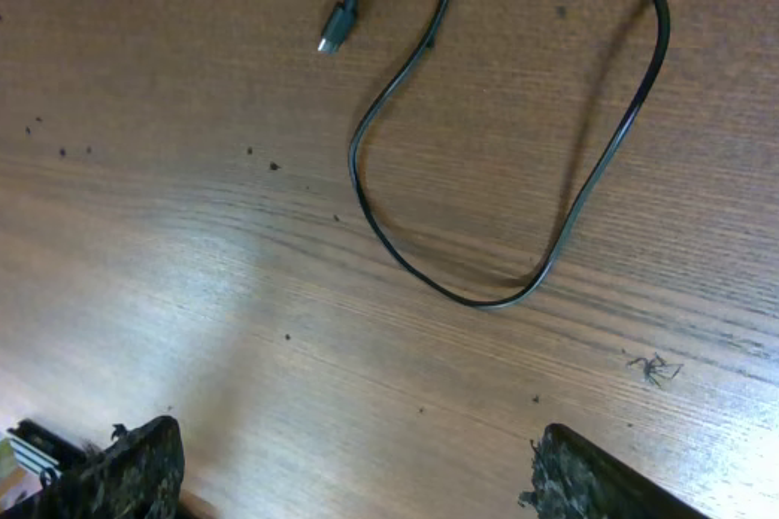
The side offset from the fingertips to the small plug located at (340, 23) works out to 1.1 centimetres to the left.
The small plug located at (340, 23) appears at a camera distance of 21.3 centimetres.
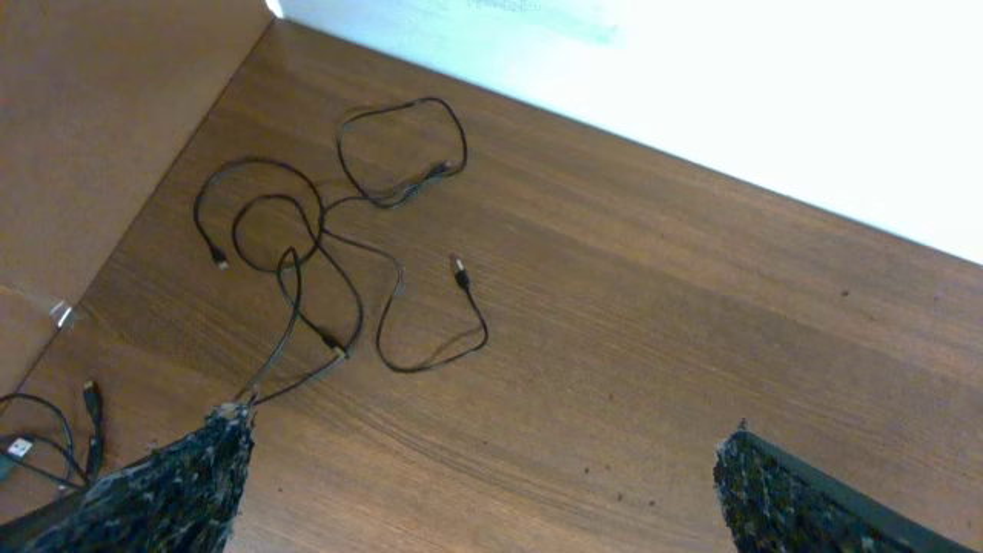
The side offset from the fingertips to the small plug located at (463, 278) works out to 3.2 centimetres to the left.
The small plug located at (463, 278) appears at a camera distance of 53.2 centimetres.
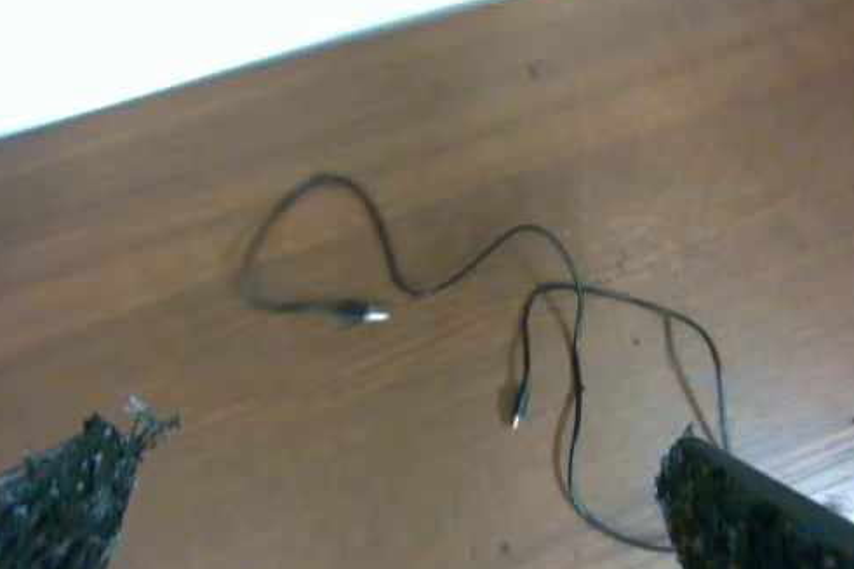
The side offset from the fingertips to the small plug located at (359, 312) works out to 3.2 centimetres to the left.
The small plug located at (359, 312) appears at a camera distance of 37.0 centimetres.
